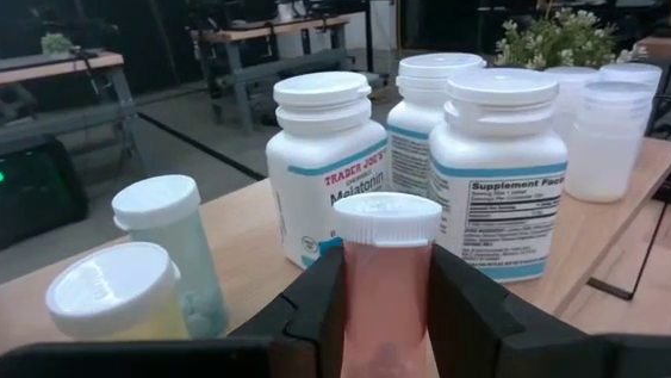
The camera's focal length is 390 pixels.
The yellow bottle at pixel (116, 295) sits 88 millimeters from the camera.
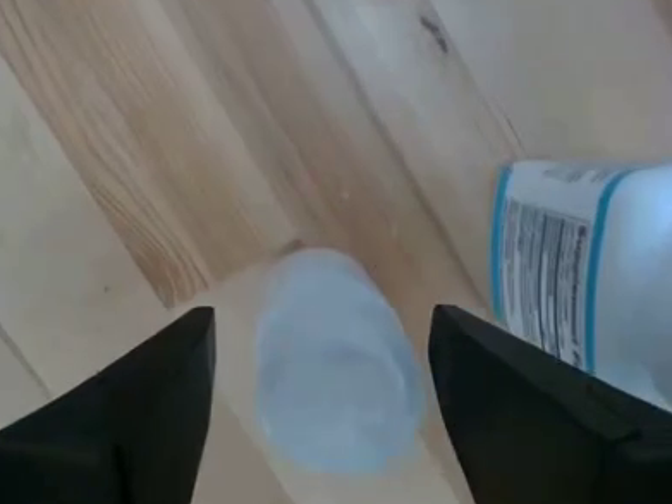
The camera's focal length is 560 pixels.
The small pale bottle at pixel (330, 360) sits 103 millimeters from the camera.
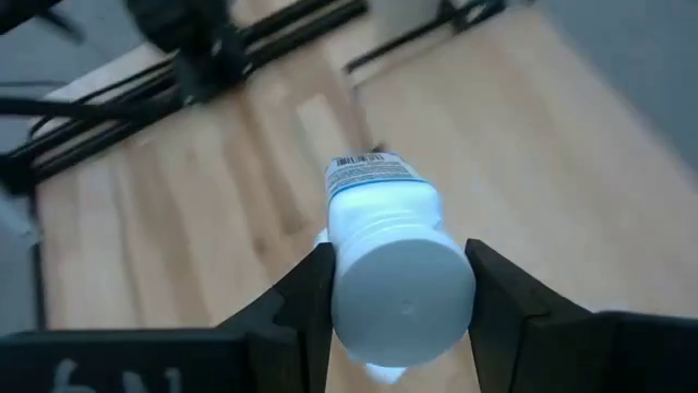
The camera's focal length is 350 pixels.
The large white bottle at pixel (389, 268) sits 85 millimeters from the camera.
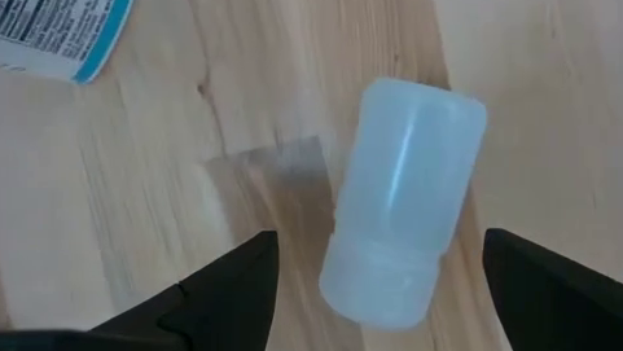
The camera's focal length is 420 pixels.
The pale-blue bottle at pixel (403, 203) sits 106 millimeters from the camera.
